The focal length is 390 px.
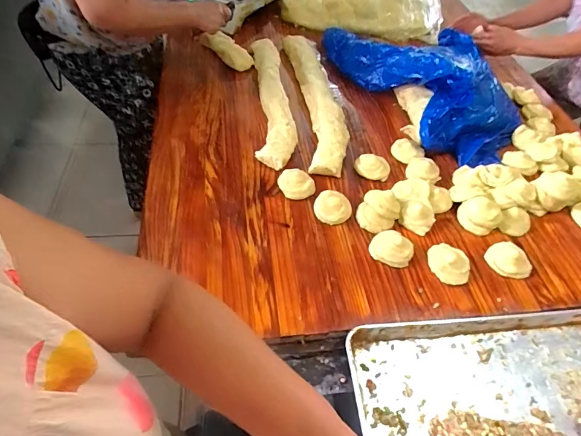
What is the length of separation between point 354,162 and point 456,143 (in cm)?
29.1

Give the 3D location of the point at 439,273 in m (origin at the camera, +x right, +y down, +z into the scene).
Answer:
(0.295, 0.109, 0.765)

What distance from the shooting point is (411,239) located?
832 millimetres

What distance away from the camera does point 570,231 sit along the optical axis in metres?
0.886

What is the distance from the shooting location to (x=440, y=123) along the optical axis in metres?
0.984

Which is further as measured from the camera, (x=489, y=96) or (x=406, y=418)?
(x=489, y=96)

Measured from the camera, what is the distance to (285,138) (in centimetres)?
95.9

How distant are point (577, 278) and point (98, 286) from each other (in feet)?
2.948

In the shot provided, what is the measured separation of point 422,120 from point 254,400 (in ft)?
2.887

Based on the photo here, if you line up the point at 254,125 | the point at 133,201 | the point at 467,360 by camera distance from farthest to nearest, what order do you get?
1. the point at 133,201
2. the point at 254,125
3. the point at 467,360

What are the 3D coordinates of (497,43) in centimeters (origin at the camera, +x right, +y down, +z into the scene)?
(72.1, -60.6, 133.8)

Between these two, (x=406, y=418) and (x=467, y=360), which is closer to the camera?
(x=406, y=418)

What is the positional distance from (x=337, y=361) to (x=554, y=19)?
143.7 centimetres

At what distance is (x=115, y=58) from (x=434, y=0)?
1354mm

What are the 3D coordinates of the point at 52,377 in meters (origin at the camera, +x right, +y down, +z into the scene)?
(-0.137, 0.092, 0.229)

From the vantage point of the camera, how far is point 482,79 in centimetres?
111.4

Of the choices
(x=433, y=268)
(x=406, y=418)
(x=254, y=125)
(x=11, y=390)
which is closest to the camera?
(x=11, y=390)

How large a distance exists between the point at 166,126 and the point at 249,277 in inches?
19.24

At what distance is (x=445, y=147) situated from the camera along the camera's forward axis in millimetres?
1003

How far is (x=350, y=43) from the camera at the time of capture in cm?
125.8

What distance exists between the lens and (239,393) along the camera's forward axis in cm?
29.9

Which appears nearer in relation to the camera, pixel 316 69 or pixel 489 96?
pixel 489 96

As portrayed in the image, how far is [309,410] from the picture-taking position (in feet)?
0.954
